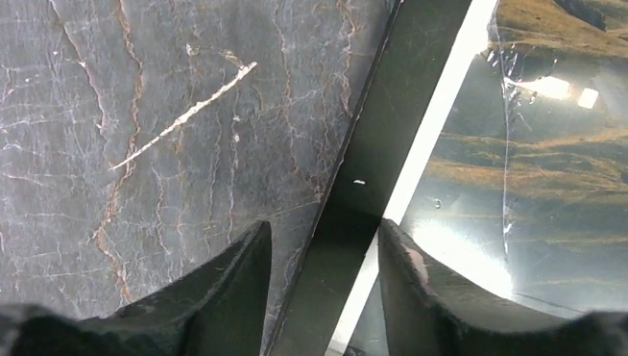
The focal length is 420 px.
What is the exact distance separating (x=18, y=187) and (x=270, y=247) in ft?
0.37

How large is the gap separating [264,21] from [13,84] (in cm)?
9.5

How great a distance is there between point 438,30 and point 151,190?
118mm

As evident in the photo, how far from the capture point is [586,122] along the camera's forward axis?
139 millimetres

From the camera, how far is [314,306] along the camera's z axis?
15.2 cm

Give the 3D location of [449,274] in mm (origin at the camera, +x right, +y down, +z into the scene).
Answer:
(32, 22, 95)

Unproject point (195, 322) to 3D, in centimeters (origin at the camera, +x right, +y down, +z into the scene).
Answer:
(-1.9, 2.3, 6.7)

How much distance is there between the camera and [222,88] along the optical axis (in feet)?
0.49

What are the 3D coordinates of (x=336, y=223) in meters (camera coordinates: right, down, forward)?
(0.008, 0.016, 0.143)

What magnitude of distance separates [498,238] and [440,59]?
7.0cm

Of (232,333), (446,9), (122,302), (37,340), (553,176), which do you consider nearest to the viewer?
(37,340)

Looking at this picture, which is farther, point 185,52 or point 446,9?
point 185,52

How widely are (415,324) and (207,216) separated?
11.5 cm

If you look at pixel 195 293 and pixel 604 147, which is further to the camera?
pixel 604 147

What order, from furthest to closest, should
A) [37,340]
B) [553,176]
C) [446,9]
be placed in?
[553,176] → [446,9] → [37,340]

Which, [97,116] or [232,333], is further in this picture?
[97,116]

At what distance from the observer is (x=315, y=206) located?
161 millimetres

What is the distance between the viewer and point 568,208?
0.483 feet

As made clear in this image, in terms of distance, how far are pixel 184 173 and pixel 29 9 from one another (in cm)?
7.7

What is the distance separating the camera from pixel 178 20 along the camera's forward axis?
14.5 cm

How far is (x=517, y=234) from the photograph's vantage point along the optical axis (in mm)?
150

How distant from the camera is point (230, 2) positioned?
0.14 metres

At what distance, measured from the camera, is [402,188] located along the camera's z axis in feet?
0.47
